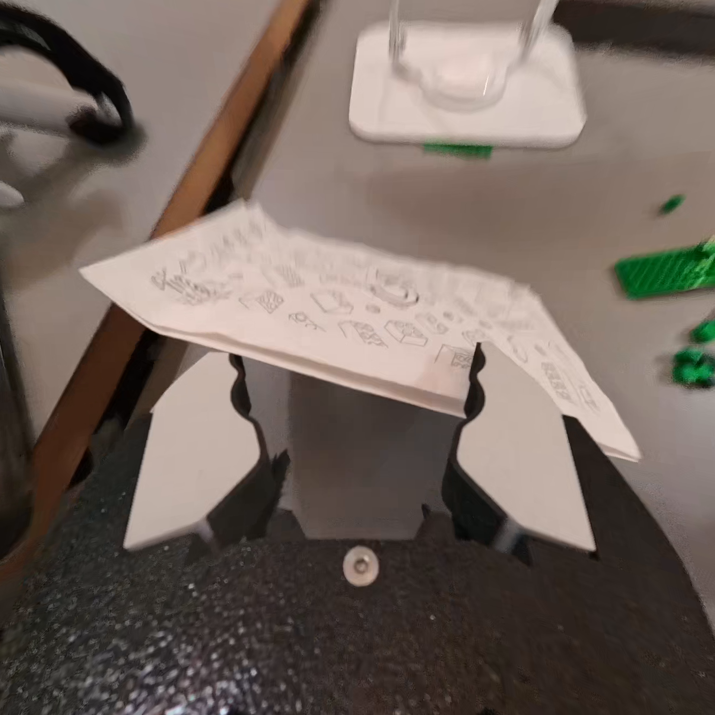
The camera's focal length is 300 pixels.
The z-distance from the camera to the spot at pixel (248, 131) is 30.3 centimeters.
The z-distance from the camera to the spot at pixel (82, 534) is 5.7 centimeters.
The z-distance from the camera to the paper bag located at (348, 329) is 14.4 centimeters.
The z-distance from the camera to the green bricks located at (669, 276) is 23.0 centimeters.
